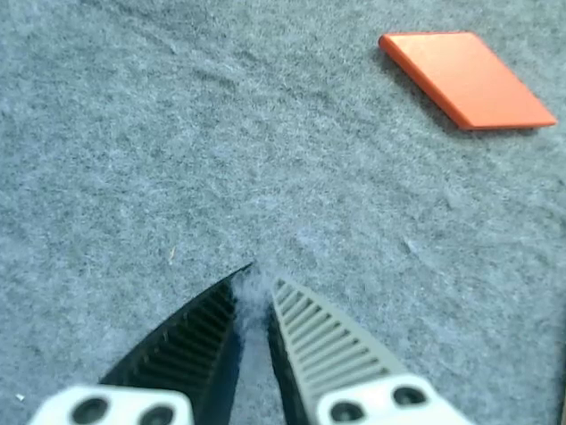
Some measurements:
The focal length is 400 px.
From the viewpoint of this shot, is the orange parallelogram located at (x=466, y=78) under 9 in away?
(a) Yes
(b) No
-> (a) Yes
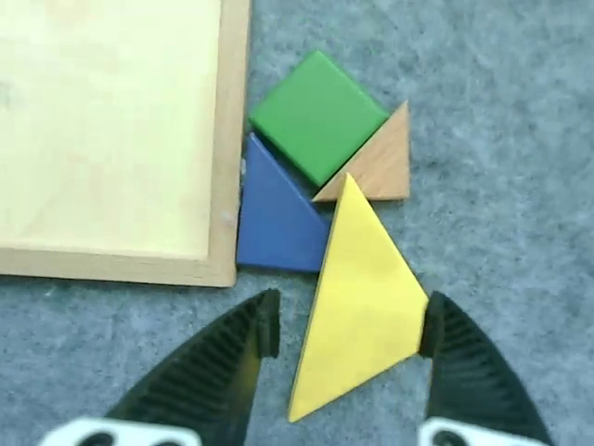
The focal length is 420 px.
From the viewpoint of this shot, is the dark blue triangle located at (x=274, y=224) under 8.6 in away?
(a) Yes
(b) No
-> (a) Yes
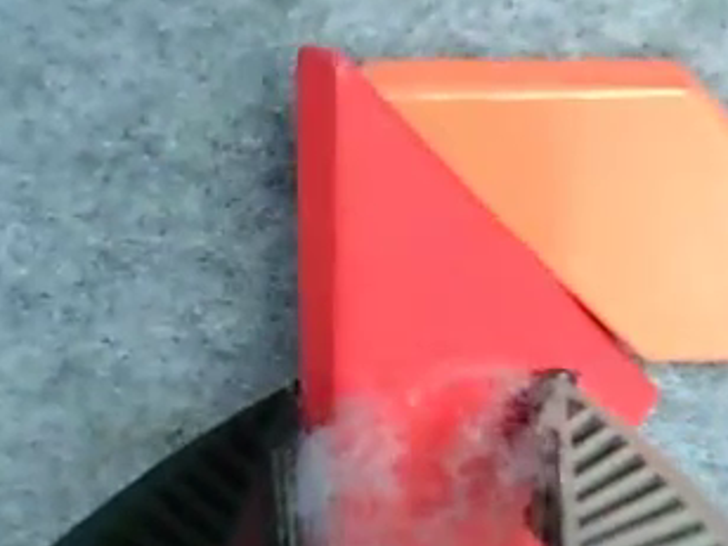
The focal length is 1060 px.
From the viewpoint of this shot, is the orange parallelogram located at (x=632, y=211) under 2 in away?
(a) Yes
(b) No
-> (b) No
